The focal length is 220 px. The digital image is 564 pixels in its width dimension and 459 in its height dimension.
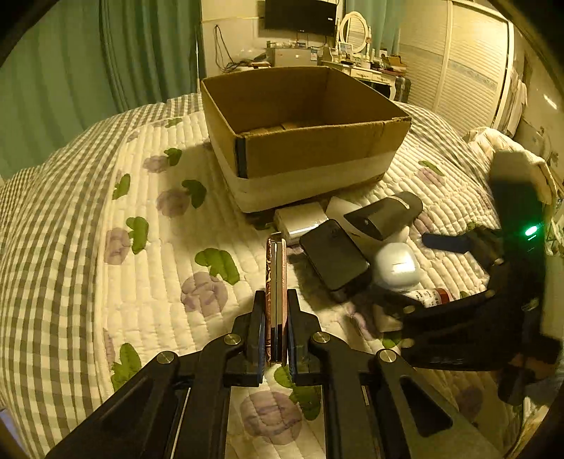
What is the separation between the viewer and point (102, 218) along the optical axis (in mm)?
189

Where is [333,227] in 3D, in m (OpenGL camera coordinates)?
(0.054, 0.012, -0.188)

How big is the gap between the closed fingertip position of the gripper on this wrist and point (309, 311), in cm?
5.4

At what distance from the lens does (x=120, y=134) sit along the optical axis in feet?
0.970

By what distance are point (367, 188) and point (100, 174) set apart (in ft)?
1.222

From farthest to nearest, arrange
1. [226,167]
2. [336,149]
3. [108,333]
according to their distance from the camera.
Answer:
[226,167], [336,149], [108,333]

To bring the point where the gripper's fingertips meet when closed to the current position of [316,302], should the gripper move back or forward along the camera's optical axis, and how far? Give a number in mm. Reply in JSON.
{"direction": "forward", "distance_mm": 46}

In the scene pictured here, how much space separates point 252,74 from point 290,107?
92mm

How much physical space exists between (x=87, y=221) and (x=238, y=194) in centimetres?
17.6

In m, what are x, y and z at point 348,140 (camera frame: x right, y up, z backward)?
(0.068, 0.091, -0.172)

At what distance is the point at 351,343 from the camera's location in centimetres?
15.4

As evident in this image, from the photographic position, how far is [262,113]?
0.298 metres

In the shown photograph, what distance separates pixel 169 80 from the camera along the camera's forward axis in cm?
140.0

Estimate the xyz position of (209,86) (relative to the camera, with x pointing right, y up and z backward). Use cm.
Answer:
(-8.5, 20.5, -22.4)

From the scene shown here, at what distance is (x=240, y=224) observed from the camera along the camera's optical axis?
0.226 metres

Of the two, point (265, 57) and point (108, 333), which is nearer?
point (108, 333)

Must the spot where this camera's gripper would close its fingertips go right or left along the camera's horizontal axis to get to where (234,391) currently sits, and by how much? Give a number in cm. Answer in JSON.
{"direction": "left", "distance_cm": 2.7}

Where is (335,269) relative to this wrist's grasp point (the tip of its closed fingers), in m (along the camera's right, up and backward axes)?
(0.050, 0.012, -0.039)

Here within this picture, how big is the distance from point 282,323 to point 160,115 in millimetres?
477

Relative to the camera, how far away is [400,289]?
0.530 feet

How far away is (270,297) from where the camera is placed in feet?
0.307

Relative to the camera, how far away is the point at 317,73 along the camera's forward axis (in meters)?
0.264

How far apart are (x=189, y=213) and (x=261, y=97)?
20.4 cm

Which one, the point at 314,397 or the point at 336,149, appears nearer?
the point at 314,397

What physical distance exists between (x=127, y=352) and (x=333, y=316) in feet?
0.553

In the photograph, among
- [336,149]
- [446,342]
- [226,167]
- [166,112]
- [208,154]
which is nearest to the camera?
[446,342]

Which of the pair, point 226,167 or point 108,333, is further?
point 226,167
